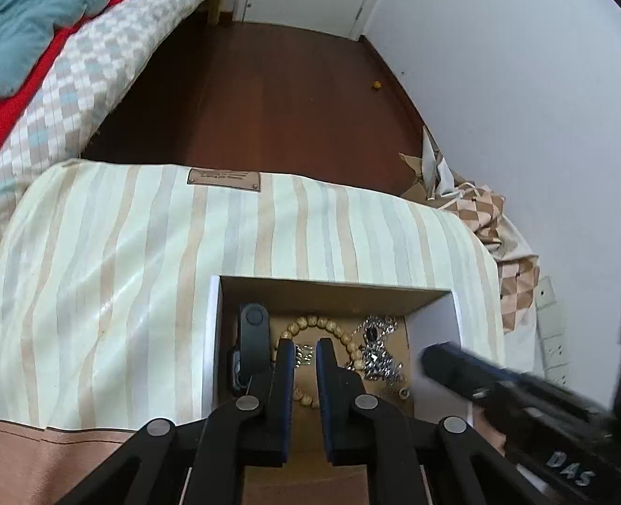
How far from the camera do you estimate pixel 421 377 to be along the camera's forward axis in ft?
0.726

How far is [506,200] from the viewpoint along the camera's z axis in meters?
0.781

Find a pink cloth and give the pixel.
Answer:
[9, 455]

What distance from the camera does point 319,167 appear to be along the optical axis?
95.8cm

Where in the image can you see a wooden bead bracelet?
(328, 326)

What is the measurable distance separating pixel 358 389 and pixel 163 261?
0.631ft

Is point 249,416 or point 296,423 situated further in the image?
point 296,423

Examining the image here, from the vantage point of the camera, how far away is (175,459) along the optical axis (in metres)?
0.056

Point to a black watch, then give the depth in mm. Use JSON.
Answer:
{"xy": [252, 338], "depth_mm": 166}

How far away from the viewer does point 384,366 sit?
231 mm

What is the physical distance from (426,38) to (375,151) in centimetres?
74.8

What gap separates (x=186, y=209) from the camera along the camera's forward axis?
0.801 ft

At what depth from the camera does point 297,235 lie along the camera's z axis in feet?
0.877

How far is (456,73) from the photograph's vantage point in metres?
0.932

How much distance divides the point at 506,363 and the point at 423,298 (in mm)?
606

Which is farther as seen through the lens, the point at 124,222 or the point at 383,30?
the point at 383,30

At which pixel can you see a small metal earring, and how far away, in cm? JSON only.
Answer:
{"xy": [306, 354], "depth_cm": 22.0}

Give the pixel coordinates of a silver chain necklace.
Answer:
(377, 352)

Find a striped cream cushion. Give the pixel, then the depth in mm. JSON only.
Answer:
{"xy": [112, 291], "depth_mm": 192}

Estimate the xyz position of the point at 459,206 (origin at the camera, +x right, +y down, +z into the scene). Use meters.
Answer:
(0.373, -0.119, 0.649)

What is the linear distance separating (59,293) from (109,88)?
36.1cm

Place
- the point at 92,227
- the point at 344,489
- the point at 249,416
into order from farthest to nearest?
1. the point at 92,227
2. the point at 344,489
3. the point at 249,416

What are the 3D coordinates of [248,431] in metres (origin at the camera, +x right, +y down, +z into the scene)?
(-0.017, 0.050, 0.068)
